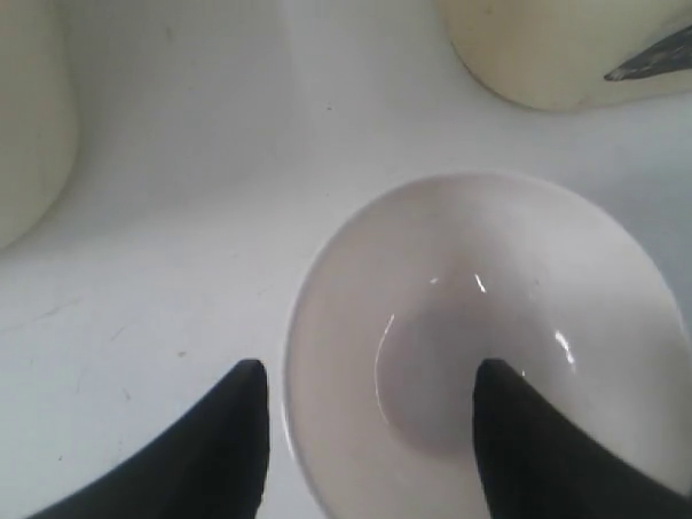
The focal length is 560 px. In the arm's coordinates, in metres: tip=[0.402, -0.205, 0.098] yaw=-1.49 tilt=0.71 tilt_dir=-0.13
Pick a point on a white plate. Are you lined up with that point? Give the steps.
White plate: at (459, 269)
Spot straight below the gripper: (332, 414)
Offset right in the image ≈ 0.047 m
Offset up in the image ≈ 0.053 m
Image right, in the arm's axes = (cos(yaw), sin(yaw)) = (cos(-1.49), sin(-1.49)) = (0.081, -0.997)
Image up, in the arm's axes = (-sin(yaw), cos(yaw)) = (0.997, 0.081)
Move = offset right × image right + offset up × image up = 0.047 × (0.081, -0.997) + 0.053 × (0.997, 0.081) = (0.057, -0.043) m
Target = tip + move = (0.402, -0.205) + (0.057, -0.043) = (0.459, -0.248) m
Distance to move = √(0.057² + (-0.043)²) = 0.071 m
Lined up (within 0.02 m)? 0.071 ≥ 0.02, so no
